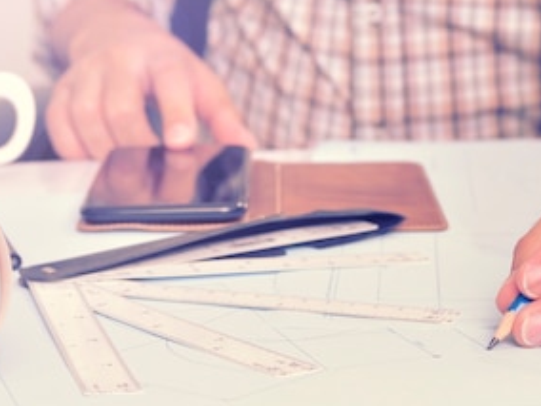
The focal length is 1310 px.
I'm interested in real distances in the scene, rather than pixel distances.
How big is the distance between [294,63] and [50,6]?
26cm

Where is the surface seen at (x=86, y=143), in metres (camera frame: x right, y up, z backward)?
(-0.14, 0.05, -1.04)

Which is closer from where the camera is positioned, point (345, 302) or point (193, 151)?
point (345, 302)

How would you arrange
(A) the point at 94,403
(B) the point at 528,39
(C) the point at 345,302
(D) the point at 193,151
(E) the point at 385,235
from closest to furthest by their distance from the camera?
(A) the point at 94,403 → (C) the point at 345,302 → (E) the point at 385,235 → (D) the point at 193,151 → (B) the point at 528,39

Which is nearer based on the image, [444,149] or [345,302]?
[345,302]

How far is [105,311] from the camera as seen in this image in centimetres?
63

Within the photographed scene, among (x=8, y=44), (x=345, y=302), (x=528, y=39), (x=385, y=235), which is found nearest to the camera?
(x=345, y=302)

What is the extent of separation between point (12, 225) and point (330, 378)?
13.2 inches

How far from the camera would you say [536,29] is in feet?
4.09

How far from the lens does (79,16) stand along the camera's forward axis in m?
1.29

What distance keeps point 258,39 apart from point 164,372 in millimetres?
850

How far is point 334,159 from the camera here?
0.96 meters

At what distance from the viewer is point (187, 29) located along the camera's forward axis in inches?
57.8

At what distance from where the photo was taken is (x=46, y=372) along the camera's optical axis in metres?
0.56

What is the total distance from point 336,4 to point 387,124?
13 cm

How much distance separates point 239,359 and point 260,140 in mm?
847

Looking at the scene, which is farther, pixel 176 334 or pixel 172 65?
pixel 172 65

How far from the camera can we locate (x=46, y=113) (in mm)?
1077

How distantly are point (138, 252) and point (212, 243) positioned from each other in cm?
5

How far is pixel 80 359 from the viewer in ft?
1.85

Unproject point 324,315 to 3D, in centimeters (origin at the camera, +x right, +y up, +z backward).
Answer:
(3, -5, -62)

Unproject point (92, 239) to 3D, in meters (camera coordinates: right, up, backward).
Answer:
(-0.10, -0.02, -0.78)

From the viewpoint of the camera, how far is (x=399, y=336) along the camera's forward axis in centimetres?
59
